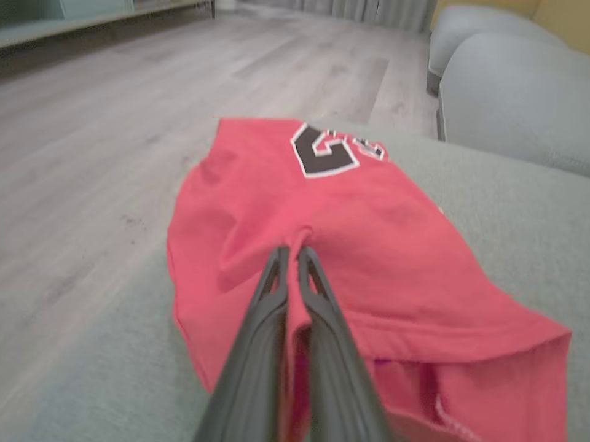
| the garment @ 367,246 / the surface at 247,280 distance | 0.065 meters. |
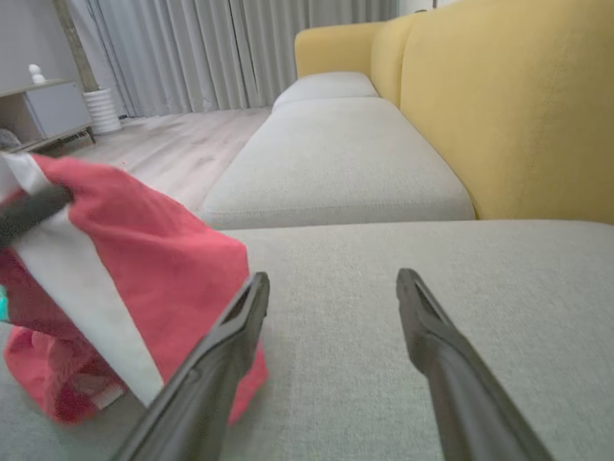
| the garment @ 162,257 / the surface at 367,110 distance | 1.147 meters. |
